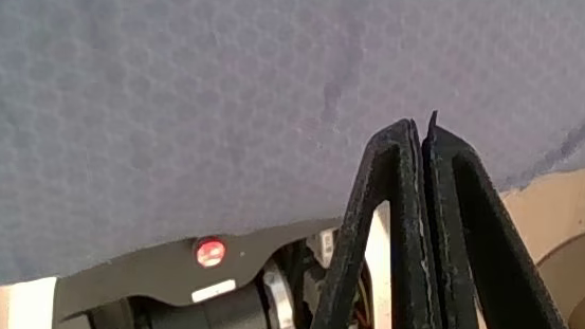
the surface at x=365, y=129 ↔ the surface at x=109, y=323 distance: 26.1 inches
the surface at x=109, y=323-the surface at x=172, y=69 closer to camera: the surface at x=172, y=69
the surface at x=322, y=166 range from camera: 10.1 inches
